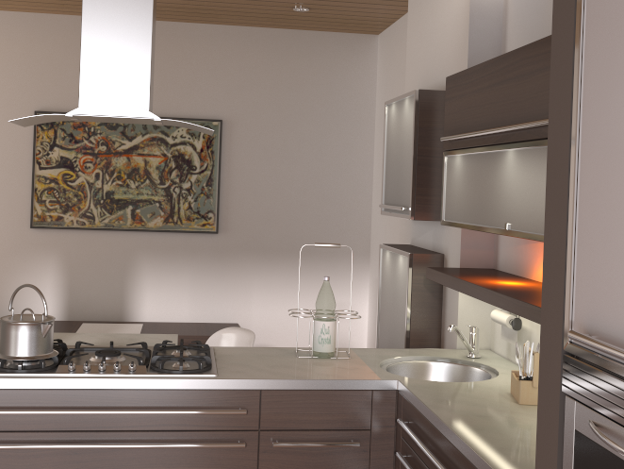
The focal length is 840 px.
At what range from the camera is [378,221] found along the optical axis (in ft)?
19.2

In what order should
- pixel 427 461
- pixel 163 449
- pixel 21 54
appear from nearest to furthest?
pixel 427 461 → pixel 163 449 → pixel 21 54

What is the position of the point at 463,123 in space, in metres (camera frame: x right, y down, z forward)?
(0.57, -0.42, 3.12)

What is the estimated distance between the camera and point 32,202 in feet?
18.6

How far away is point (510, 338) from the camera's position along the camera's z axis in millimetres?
3330

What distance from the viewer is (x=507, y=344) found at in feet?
11.4

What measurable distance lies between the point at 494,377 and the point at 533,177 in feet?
3.08

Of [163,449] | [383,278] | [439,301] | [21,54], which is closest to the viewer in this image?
[163,449]

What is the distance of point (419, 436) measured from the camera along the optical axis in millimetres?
2735

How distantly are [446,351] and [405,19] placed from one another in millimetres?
2474

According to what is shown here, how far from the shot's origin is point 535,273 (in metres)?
3.21

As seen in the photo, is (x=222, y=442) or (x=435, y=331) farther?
(x=435, y=331)

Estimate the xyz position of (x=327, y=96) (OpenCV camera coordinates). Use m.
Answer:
(0.11, -0.99, 5.96)

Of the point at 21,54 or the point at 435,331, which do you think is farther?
the point at 21,54

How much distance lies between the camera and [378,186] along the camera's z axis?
19.3ft

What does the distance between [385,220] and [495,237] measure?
2011 millimetres

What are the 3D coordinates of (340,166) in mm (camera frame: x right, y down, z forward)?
(207, -490, 6003)

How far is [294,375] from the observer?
304cm

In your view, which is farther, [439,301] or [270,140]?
[270,140]

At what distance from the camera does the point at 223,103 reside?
585cm

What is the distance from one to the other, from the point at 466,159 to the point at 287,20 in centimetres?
283

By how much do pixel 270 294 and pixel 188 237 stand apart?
2.35 feet

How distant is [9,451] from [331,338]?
1.24 m
